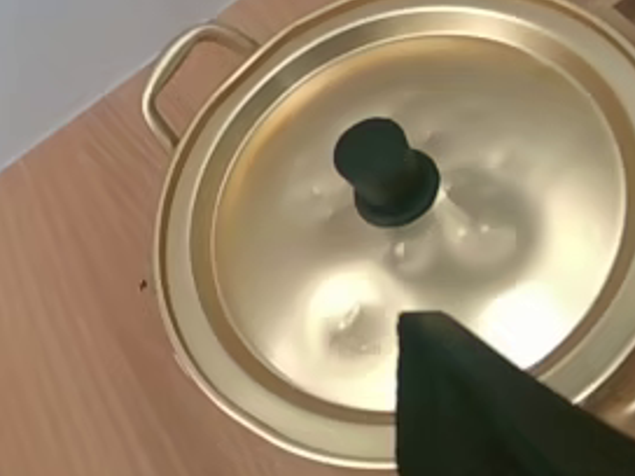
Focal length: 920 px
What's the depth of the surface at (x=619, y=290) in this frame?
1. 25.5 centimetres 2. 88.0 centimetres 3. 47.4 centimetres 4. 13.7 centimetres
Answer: 1.
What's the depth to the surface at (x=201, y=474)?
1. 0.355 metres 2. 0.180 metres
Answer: 1.
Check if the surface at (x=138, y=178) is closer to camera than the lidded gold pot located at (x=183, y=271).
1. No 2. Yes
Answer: 1.
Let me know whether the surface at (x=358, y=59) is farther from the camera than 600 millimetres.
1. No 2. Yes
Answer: 1.
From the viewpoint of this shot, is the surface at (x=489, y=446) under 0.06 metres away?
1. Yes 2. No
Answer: 2.
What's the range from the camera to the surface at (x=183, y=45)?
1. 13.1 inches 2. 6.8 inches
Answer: 1.
